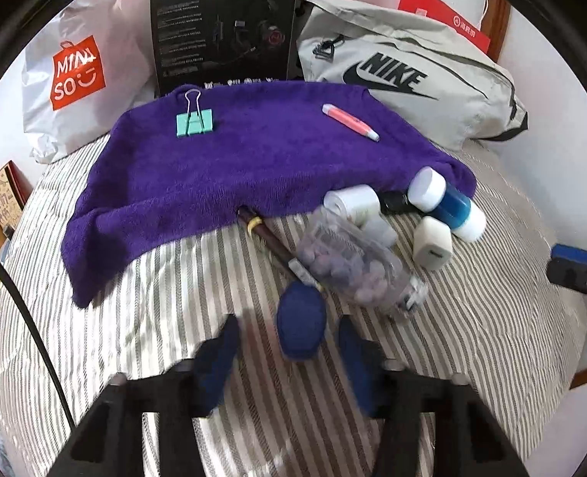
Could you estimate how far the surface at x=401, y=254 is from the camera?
16.5 centimetres
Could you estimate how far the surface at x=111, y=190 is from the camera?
15.1 centimetres
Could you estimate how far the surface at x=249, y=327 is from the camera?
12.4 centimetres
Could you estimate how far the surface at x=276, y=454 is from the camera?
8.2 centimetres
